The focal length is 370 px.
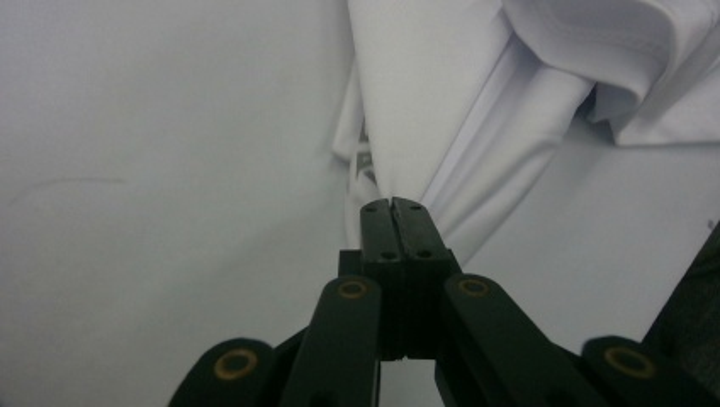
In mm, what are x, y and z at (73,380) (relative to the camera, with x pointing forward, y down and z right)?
(112, 54, -88)

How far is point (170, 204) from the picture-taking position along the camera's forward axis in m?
0.125

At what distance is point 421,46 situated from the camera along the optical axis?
0.135 metres

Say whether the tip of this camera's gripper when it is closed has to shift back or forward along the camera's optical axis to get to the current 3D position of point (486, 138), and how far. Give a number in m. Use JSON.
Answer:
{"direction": "forward", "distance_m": 0.020}

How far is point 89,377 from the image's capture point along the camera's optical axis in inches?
4.44

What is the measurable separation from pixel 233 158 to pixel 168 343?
6.4 centimetres

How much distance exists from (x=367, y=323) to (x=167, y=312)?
0.284 feet

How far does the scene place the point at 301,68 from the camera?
13.9 centimetres

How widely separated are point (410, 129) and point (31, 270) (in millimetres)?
130

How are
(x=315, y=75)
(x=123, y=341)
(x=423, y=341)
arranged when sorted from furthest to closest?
(x=315, y=75) → (x=123, y=341) → (x=423, y=341)

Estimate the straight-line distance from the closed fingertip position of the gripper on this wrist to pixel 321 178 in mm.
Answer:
30

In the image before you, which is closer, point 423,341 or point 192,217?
point 423,341

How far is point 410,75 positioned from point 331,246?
66mm

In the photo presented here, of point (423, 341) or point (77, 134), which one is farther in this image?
point (77, 134)

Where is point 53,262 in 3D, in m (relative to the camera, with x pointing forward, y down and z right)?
(0.118, 0.019, -0.099)

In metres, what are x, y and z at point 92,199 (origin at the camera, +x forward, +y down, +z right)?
(0.123, -0.002, -0.090)

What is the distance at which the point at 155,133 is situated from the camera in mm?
129

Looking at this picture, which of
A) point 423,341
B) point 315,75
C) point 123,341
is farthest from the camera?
point 315,75

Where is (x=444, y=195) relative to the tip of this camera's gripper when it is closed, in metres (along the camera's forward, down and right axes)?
(0.010, -0.010, 0.018)

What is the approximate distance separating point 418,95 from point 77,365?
5.51 inches

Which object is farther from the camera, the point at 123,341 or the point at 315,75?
the point at 315,75

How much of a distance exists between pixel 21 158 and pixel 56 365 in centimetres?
6.9

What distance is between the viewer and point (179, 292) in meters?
0.120

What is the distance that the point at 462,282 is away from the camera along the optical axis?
7.3 cm

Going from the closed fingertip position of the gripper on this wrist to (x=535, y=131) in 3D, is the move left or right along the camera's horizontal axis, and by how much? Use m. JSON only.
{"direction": "right", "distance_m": 0.053}

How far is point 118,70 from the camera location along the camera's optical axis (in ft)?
0.432

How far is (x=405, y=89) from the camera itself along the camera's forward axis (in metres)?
0.128
